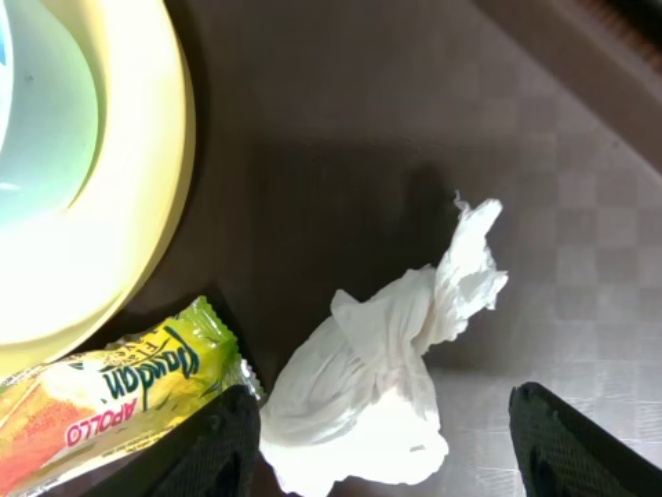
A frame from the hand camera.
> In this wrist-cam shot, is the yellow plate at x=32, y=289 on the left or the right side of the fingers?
left
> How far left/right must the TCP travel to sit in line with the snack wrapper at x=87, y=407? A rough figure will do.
11 centimetres to the left
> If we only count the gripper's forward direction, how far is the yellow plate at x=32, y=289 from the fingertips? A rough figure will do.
8 centimetres
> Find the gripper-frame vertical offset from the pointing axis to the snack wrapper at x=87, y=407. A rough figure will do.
6 centimetres down
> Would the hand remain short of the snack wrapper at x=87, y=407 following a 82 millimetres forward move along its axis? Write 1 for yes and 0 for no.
0
